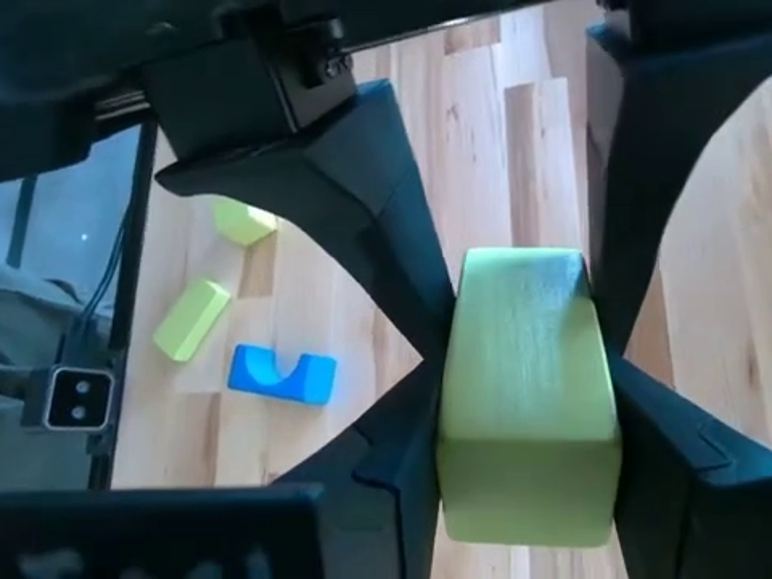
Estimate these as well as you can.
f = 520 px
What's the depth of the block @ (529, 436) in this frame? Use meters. Roughly 0.08 meters from the viewpoint.
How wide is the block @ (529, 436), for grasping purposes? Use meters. roughly 0.03 meters
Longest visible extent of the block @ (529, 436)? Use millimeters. About 64 millimeters, I think.
